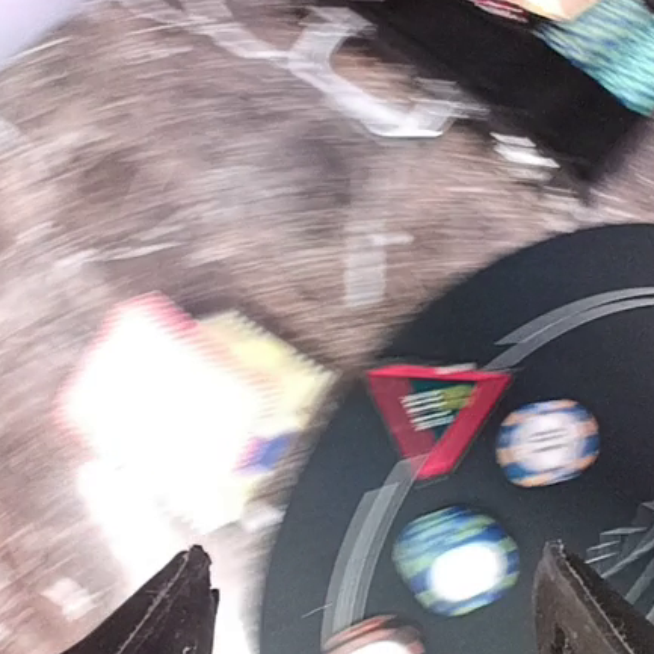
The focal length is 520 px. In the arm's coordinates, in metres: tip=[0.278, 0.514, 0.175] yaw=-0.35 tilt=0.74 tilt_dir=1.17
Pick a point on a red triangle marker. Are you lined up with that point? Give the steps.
Red triangle marker: pixel (435, 422)
Going straight down, the gripper lands at: (363, 513)
Gap right in the picture ≈ 0.037 m
Gap up in the picture ≈ 0.045 m
Picture right, in the arm's axes = (cos(yaw), sin(yaw)) = (cos(-0.35), sin(-0.35)) = (0.939, -0.343)
Picture up, in the arm's axes = (-sin(yaw), cos(yaw)) = (0.343, 0.939)
Move = gap right · picture right + gap up · picture up = 0.037 · (0.939, -0.343) + 0.045 · (0.343, 0.939) = (0.050, 0.030) m
Target = tip + move = (0.278, 0.514) + (0.050, 0.030) = (0.328, 0.544) m
Length of the move = √(0.050² + 0.030²) = 0.058 m
Lined up (within 0.02 m)? 0.058 ≥ 0.02, so no
